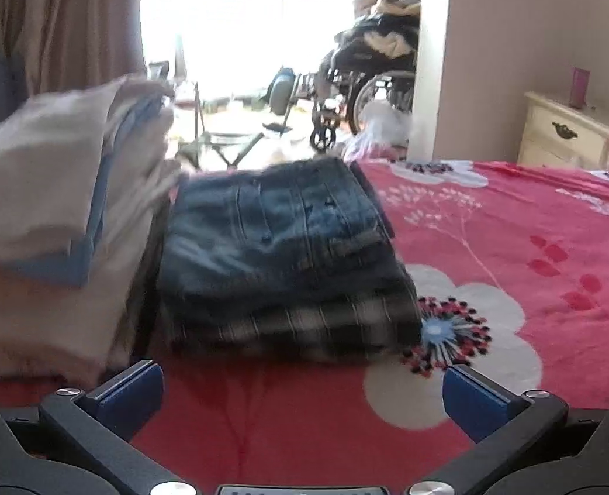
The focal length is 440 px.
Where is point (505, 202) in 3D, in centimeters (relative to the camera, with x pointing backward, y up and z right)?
(-74.8, 8.5, 37.3)

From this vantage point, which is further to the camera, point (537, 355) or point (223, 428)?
point (537, 355)

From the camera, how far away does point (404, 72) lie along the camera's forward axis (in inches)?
79.11

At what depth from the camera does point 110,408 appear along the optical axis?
0.101m

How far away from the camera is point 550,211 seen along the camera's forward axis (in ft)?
2.408

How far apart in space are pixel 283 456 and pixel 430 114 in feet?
5.903

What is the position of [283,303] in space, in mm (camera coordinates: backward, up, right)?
(-395, -51, -19)

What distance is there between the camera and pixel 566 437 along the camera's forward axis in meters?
0.078

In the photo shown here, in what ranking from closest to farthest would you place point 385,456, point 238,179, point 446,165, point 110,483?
1. point 110,483
2. point 385,456
3. point 238,179
4. point 446,165

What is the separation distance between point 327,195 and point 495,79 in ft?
5.186

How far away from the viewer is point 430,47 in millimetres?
1751

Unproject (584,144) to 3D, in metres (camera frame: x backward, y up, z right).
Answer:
(-1.311, 0.378, 1.005)

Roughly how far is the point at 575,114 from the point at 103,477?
1.721m

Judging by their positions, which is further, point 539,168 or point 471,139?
point 471,139

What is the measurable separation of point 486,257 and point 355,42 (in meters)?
1.780

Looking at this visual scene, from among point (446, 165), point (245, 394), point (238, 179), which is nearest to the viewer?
point (245, 394)

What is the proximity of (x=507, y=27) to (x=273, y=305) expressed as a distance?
1770 millimetres

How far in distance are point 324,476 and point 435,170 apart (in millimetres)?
677

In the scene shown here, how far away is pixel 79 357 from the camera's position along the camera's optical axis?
31.5cm

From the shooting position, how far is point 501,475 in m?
0.065

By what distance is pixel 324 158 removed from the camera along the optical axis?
0.510m

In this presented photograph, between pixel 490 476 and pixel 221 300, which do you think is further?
pixel 221 300

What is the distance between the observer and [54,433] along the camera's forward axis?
0.075m
